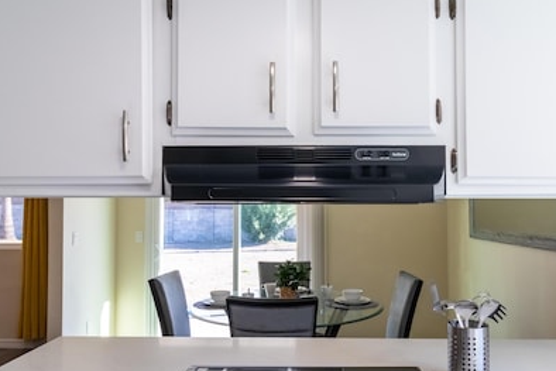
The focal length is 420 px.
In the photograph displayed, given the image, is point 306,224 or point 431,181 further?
point 306,224

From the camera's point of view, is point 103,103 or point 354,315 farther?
point 354,315

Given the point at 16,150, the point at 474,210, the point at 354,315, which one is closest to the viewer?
the point at 16,150

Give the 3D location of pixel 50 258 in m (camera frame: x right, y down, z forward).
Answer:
(-1.89, 0.61, 3.40)

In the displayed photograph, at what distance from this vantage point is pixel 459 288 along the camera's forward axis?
12.3ft

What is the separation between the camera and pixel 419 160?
1194mm

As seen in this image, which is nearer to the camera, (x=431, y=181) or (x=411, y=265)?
(x=431, y=181)

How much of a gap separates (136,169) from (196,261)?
3.37 metres

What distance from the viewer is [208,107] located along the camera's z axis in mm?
1228

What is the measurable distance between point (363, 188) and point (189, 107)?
54 cm

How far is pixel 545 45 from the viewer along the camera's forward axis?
49.9 inches

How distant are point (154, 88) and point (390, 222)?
3.29m

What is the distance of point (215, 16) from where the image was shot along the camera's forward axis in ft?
4.12

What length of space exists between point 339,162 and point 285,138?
173 millimetres

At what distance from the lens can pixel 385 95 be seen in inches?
49.2

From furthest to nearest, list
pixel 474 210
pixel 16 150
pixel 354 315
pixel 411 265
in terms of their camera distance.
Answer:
pixel 411 265, pixel 474 210, pixel 354 315, pixel 16 150

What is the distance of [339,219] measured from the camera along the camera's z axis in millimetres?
4165

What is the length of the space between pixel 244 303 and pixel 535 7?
152cm

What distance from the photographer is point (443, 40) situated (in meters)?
1.28

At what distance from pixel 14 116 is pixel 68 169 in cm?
22

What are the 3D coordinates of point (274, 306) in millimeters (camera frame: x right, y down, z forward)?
(-17, 565, 1904)

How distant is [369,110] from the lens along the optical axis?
4.08 feet

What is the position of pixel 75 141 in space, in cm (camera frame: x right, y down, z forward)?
(-58, -12, 121)
